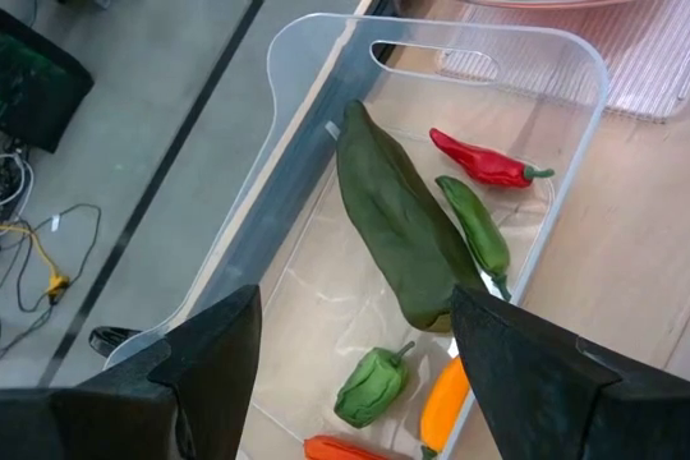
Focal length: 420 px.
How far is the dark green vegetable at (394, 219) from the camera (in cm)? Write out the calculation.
Actual size ~ 3.7 cm
Edges: (363, 237), (433, 198)
Size in pixels = sqrt((433 - 363)**2 + (237 - 198)**2) = 80 px
Distance from the camera = focal length * actual size / size in pixels = 420 * 3.7 / 80 = 19.4 cm
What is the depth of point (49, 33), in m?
2.538
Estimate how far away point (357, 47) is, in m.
0.203
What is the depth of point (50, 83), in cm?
204.5
